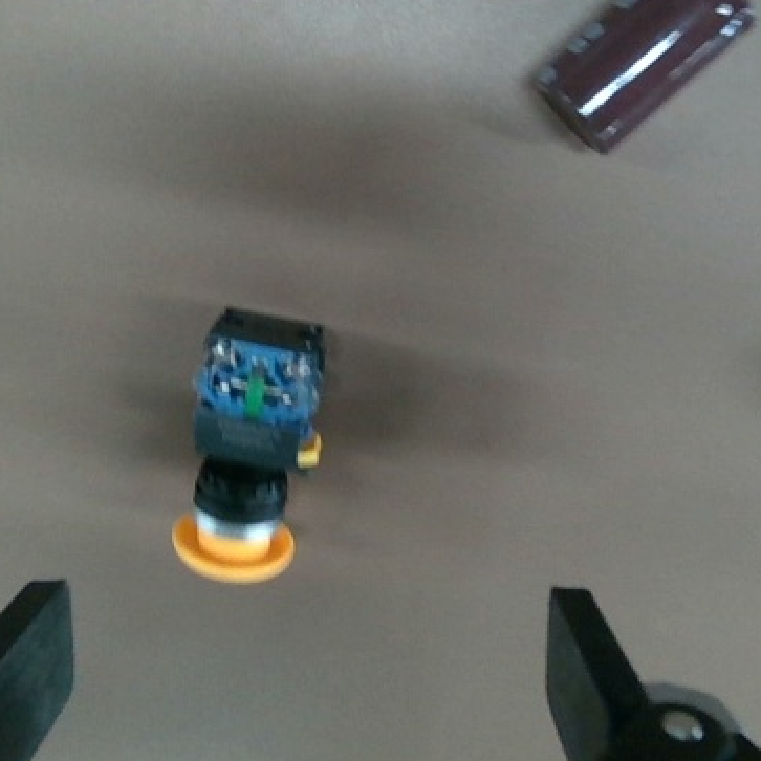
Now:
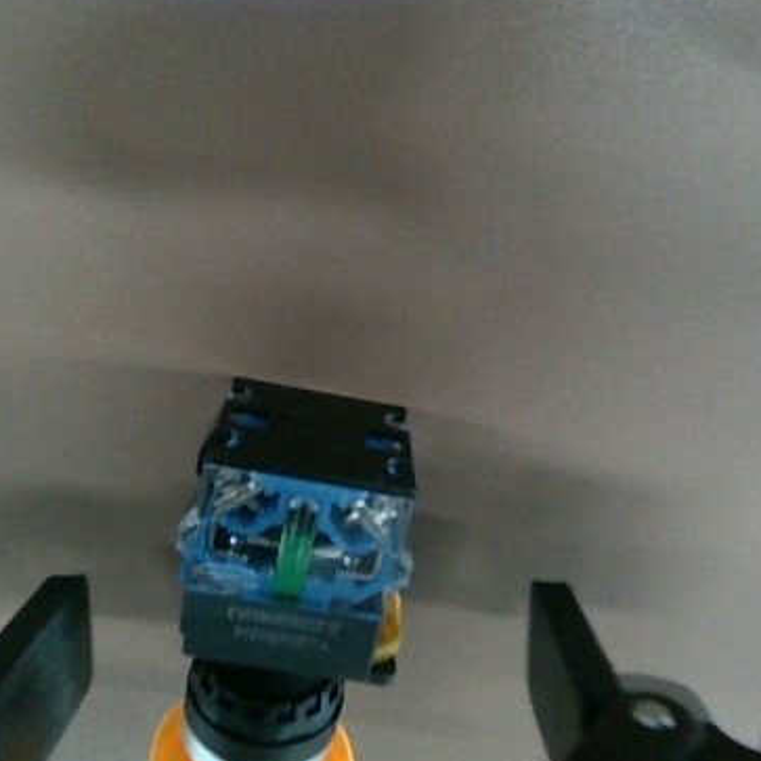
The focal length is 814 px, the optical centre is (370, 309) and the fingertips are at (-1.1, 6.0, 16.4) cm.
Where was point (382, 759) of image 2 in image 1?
[318, 565]
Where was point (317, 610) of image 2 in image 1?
[268, 424]
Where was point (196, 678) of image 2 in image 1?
[200, 477]
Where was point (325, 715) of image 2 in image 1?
[274, 497]
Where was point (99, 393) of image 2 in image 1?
[151, 315]
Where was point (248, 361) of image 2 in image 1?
[234, 296]
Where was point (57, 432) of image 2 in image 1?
[126, 339]
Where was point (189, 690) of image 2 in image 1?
[196, 486]
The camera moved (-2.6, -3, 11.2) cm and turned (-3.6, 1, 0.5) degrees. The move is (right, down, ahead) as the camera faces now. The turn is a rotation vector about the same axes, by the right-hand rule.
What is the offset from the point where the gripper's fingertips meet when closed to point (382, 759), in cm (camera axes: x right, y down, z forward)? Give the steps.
In image 1: (318, 565)
Lens distortion: small
Corrected for the turn = (318, 565) rotated by (3.6, -1, -0.5) degrees = (307, 511)
Parallax in y = 511 - 759 = -248 px
Pixels from centre = 511 - 309 = 202 px
Depth = (focal length * move down - pixels from centre * move ahead) / parallax = (814 * (-3) - 202 * 11.2) / (-248) = (-2442 - 2262.4) / (-248) = -4704.4 / (-248) = 19.0 cm
Right of the camera = (x - centre x) * depth / focal length = (382 - 370) * 19.0 / 814 = 0.3 cm
Down from the camera = (y - centre y) * depth / focal length = (759 - 309) * 19.0 / 814 = 10.5 cm
From the fingertips = (right, down, depth) - fingertips = (0.3, 10.5, 19.0) - (-1.1, 6.0, 16.4) = (1.4, 4.5, 2.6) cm
Would closing now pinch that exact spot? no
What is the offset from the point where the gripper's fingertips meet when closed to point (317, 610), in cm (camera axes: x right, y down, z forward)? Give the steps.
In image 1: (268, 424)
Lens distortion: small
Corrected for the turn = (268, 424) rotated by (3.6, -1, -0.5) degrees = (255, 373)
Parallax in y = 373 - 610 = -237 px
Pixels from centre = 373 - 309 = 64 px
Depth = (focal length * move down - pixels from centre * move ahead) / parallax = (814 * (-3) - 64 * 11.2) / (-237) = (-2442 - 716.8) / (-237) = -3158.8 / (-237) = 13.3 cm
Right of the camera = (x - centre x) * depth / focal length = (317 - 370) * 13.3 / 814 = -0.9 cm
Down from the camera = (y - centre y) * depth / focal length = (610 - 309) * 13.3 / 814 = 4.9 cm
From the fingertips = (right, down, depth) - fingertips = (-0.9, 4.9, 13.3) - (-1.1, 6.0, 16.4) = (0.2, -1.1, -3.1) cm
Would closing now pinch that exact spot? maybe
